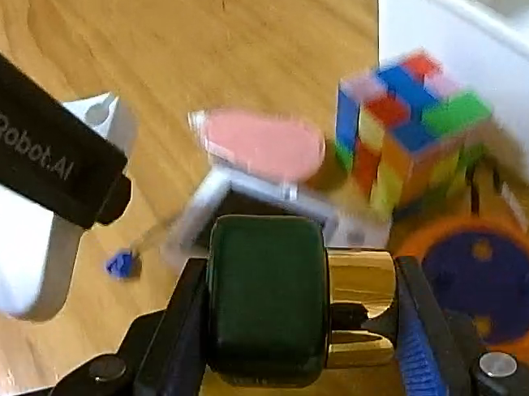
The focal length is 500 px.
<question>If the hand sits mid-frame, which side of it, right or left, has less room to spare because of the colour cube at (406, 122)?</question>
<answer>Right.</answer>
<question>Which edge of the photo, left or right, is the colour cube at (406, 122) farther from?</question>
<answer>Left.</answer>
